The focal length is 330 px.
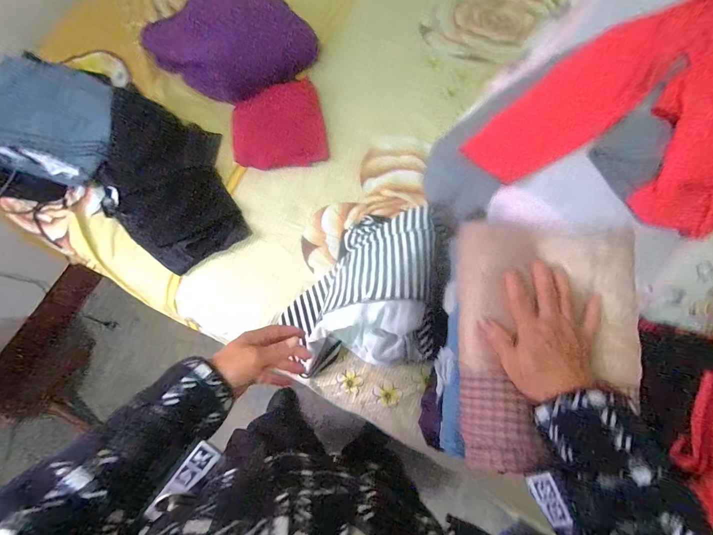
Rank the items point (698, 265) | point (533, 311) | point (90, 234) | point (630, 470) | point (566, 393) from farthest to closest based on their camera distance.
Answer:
1. point (90, 234)
2. point (698, 265)
3. point (533, 311)
4. point (566, 393)
5. point (630, 470)

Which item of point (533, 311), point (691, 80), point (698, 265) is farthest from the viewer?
point (698, 265)

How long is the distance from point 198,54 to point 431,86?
526mm

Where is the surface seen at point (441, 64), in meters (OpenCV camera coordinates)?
(0.195, -0.468, 0.769)

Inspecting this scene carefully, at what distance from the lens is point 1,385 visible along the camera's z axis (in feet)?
3.365

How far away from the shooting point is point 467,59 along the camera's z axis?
76.2 cm

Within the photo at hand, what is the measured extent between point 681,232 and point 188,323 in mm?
848

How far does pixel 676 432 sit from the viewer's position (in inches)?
16.16

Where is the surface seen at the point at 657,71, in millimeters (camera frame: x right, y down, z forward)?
(390, -253, 432)

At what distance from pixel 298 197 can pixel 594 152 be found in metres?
0.488

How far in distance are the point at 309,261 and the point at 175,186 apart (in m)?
0.290

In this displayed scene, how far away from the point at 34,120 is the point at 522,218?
847mm

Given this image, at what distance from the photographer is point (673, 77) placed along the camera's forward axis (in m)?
0.425

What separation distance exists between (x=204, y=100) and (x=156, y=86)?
103mm

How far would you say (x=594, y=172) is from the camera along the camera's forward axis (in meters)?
0.427

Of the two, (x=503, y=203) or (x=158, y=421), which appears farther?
(x=503, y=203)

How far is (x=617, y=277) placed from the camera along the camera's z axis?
14.70 inches

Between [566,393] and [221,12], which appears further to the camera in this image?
[221,12]

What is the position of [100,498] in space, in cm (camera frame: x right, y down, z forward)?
(-19.4, 17.4, 25.2)

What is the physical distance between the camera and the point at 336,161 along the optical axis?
69.4 centimetres

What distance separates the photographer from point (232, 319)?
0.651 m

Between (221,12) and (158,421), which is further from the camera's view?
(221,12)

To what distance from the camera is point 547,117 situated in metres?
0.453
